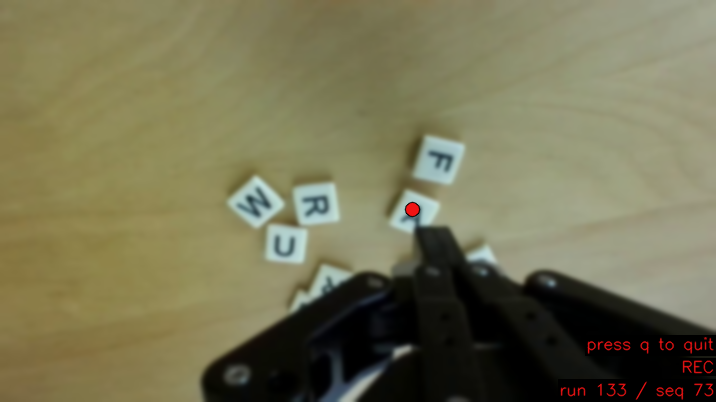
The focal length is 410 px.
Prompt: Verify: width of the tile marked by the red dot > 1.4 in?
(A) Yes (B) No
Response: (B)

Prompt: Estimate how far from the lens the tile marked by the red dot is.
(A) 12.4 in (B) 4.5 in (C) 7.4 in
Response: (C)

